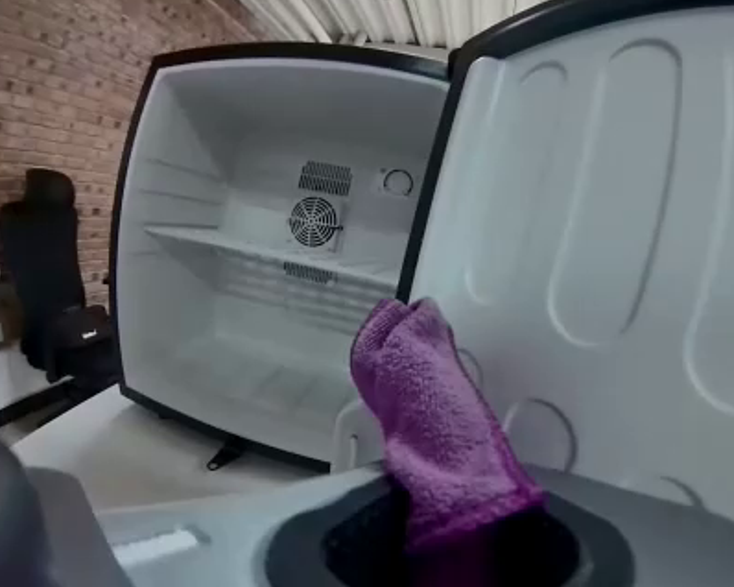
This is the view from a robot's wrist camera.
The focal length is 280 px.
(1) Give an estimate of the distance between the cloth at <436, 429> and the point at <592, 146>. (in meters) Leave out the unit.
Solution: 0.134
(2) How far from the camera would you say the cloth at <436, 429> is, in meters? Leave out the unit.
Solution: 0.081
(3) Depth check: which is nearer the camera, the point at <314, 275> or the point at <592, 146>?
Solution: point at <592, 146>
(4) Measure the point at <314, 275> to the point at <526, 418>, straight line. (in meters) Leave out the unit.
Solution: 0.433
